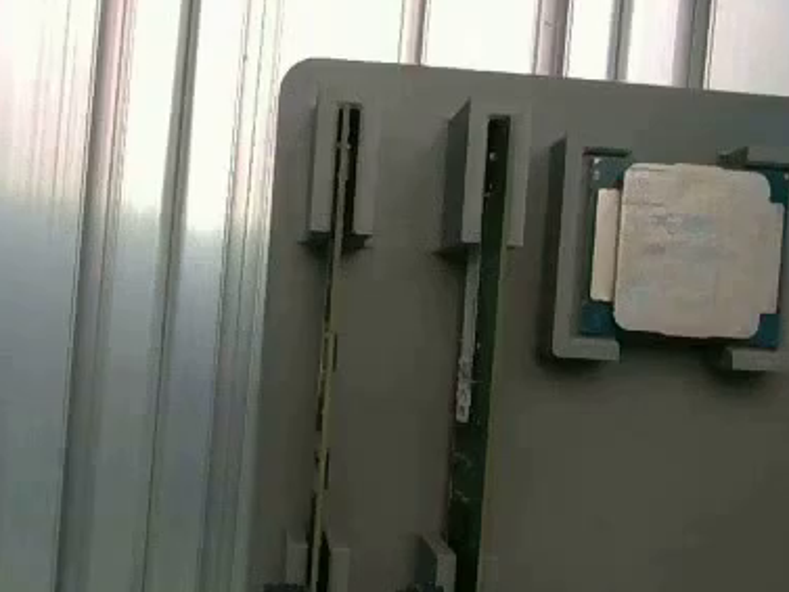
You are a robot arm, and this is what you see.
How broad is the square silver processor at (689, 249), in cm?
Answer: The square silver processor at (689, 249): about 4cm.
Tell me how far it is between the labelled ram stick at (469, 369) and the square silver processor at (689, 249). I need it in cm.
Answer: I'd say 6cm.
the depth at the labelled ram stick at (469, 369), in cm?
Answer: Maybe 20cm.
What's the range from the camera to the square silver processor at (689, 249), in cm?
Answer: Depth: 21cm.
